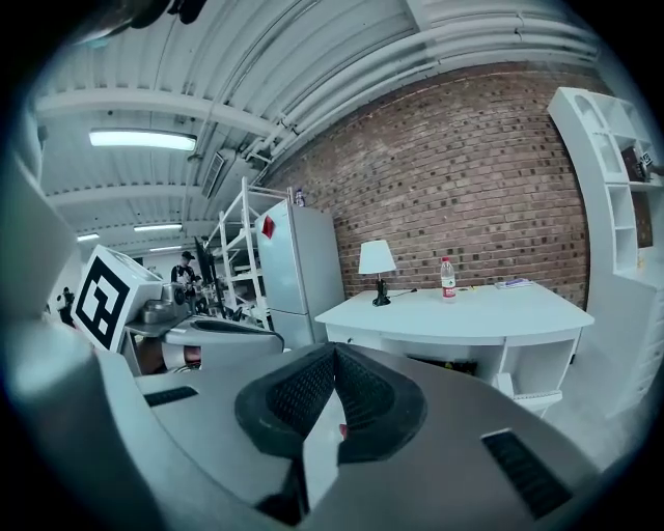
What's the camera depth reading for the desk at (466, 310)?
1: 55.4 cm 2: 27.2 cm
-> 1: 55.4 cm
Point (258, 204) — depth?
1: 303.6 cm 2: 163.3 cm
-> 2: 163.3 cm
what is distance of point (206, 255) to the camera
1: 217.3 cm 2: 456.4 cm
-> 1: 217.3 cm
